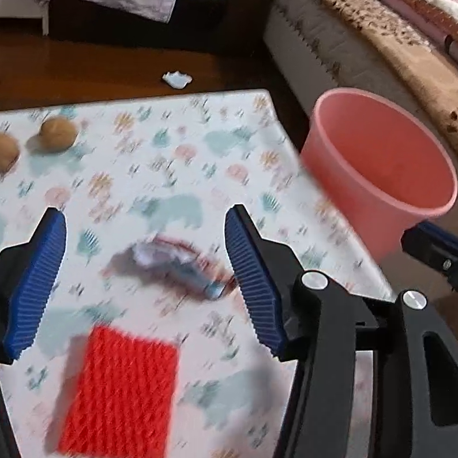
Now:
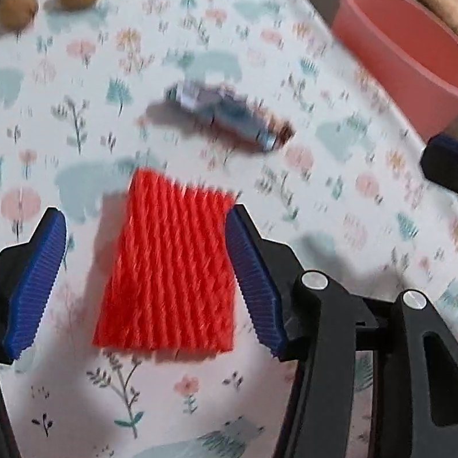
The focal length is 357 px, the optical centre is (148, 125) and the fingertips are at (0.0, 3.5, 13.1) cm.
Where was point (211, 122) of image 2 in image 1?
[166, 275]
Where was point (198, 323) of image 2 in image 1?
[137, 441]
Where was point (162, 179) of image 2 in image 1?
[115, 333]
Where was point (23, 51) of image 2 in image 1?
[7, 194]
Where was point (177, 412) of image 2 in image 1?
out of view
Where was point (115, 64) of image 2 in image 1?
[86, 213]
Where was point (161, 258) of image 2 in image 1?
[110, 395]
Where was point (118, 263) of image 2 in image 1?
[78, 394]
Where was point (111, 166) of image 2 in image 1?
[78, 313]
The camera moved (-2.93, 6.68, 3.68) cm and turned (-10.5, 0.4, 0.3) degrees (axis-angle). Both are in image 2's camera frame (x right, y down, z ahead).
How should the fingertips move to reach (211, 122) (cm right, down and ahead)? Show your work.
Match in image 1: (166, 275)
Lens distortion: too large to triangulate
Depth by eye: about 24.2 cm
Right of the camera = (x - centre x) * depth / focal length = (211 - 148) * 24.2 / 357 = 4.3 cm
Down from the camera = (y - centre y) * depth / focal length = (122 - 125) * 24.2 / 357 = -0.2 cm
From the fingertips = (right, down, depth) - fingertips = (4.3, -0.2, 24.2) - (0.0, 3.5, 13.1) = (4.3, -3.7, 11.1) cm
Between the fingers? no
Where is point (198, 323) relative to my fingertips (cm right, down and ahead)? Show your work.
Match in image 1: (137, 441)
Lens distortion: too large to triangulate
Depth by eye: about 14.0 cm
Right of the camera: about 2.2 cm
Down from the camera: about 8.8 cm
From the fingertips = (right, down, depth) - fingertips = (2.2, 8.8, 14.0) - (0.0, 3.5, 13.1) = (2.2, 5.3, 0.9) cm
Between the fingers? no
